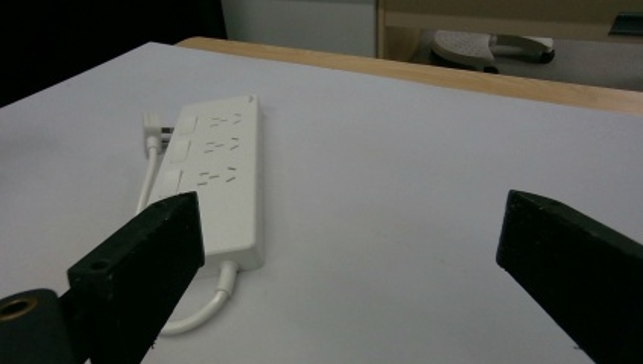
1. When you look at this picture and think about how far things are from the camera, which would you say is nearer, the point at (516, 43) or the point at (348, 181)?
The point at (348, 181) is the nearer one.
2. What is the distance between the camera and the point at (211, 202)?
Maybe 0.245 metres.
3. Based on this photo, what's the distance between the point at (15, 222) and the point at (348, 181)?
They're about 0.293 metres apart.
4. Depth check: is the point at (15, 222) in front of the point at (328, 73) from the camera's point of view?
yes
5. Based on this photo, what's the distance between the point at (328, 73) and the point at (211, 202)?
~0.275 metres
6. distance from camera to the point at (439, 97)?
Depth: 0.371 metres.
7. How far apart are the point at (408, 320) and the point at (516, 43) in real space, point to point?
About 2.057 metres.
8. From where this photo was taken, how far away is the point at (408, 320)?
That's 0.190 metres.
